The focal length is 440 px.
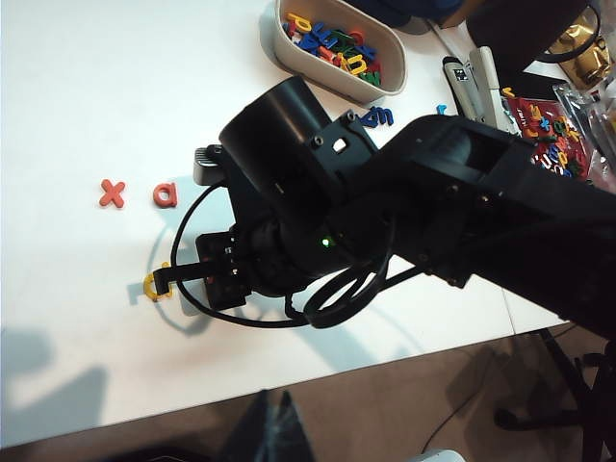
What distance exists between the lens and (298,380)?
429mm

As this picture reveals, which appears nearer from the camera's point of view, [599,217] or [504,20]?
[599,217]

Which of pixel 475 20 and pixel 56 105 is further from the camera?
pixel 475 20

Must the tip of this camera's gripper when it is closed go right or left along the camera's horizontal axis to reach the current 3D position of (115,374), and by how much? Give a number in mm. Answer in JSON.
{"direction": "left", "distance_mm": 154}

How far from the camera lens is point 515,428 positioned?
151.2 cm

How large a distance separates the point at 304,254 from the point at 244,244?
6.9 cm

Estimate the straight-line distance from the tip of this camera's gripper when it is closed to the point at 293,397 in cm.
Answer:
120.4

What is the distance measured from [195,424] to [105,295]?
83.5 centimetres

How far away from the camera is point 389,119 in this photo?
1.979 ft

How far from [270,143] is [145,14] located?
13.86 inches

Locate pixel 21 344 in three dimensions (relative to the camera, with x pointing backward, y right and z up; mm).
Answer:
(-333, -224, -85)

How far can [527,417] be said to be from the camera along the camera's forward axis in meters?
1.630

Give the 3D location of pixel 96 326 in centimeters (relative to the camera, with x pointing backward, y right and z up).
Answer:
(-36.1, -18.0, -7.8)

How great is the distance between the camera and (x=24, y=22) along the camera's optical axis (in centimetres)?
41.0

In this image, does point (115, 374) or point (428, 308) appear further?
point (428, 308)

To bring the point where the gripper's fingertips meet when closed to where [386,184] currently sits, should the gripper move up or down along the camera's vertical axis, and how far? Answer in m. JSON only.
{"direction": "up", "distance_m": 0.059}

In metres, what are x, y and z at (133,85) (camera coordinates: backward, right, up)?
(-0.443, -0.184, 0.148)

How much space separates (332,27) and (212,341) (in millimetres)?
433

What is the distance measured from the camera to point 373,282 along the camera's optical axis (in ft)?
0.695

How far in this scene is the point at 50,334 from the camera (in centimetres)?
34.4

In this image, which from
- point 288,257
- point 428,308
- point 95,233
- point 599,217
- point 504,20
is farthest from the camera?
point 504,20

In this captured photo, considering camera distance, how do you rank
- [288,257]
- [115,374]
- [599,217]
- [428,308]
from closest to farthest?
[599,217] → [288,257] → [115,374] → [428,308]

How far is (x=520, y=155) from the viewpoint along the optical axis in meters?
0.192

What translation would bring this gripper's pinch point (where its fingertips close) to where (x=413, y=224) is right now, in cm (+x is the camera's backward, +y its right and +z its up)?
(-9.3, 5.1, 4.1)

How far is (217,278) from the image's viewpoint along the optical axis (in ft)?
1.039

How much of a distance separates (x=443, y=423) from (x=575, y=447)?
2.218 ft

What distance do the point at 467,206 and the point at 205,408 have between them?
109.0 centimetres
